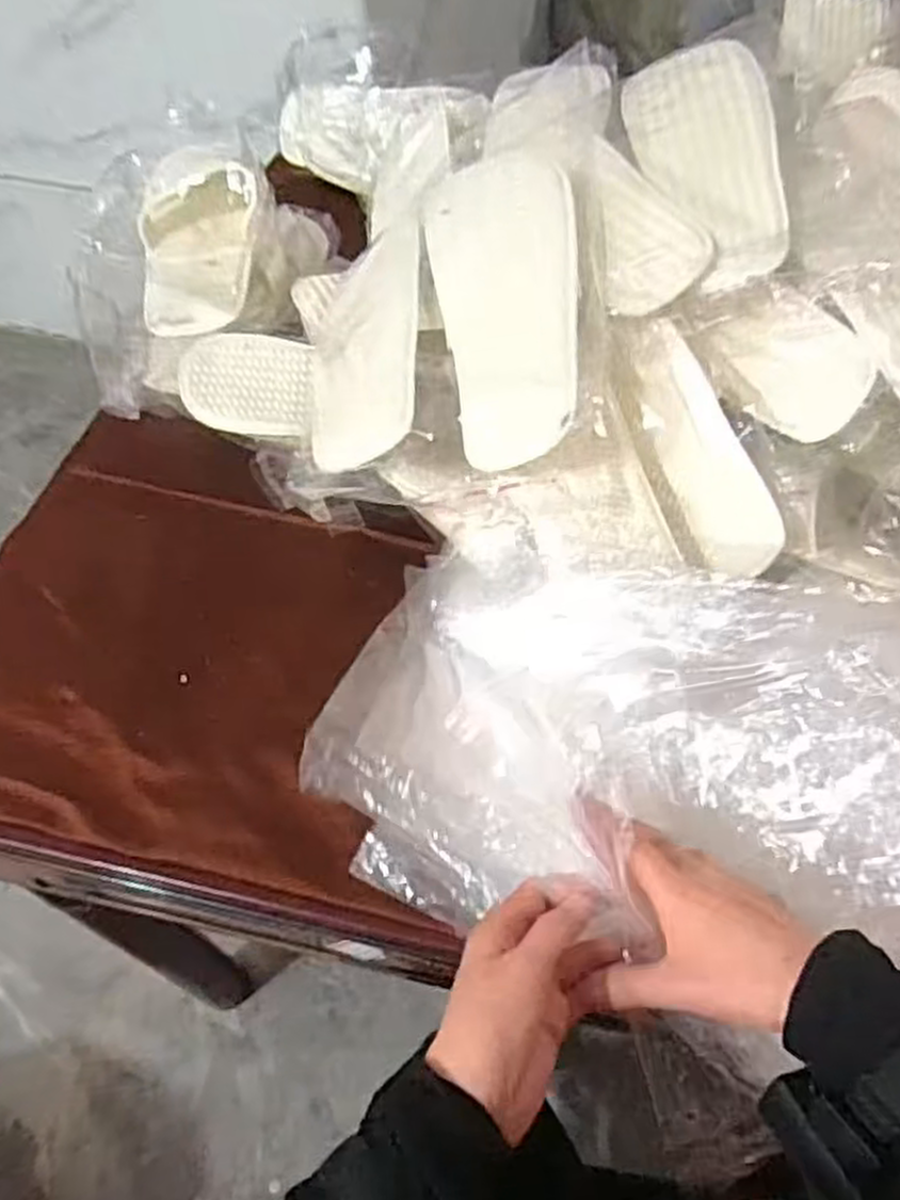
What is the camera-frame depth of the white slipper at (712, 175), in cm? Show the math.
Edge pixels: (674, 53), (766, 276)
True size parallel to the image plane ≈ 18.0 cm
Size in pixels = √((766 − 674)² + (276 − 53)²) = 241 px
Focal length ≈ 840 px
Depth = focal length × true size / size in pixels = 840 × 18.0 / 241 = 62.7 cm
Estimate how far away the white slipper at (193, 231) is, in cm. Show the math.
Edge pixels: (209, 150), (178, 338)
True size parallel to the image plane ≈ 16.7 cm
Size in pixels = √((209 − 178)² + (338 − 150)²) = 191 px
Depth = focal length × true size / size in pixels = 840 × 16.7 / 191 = 73.4 cm
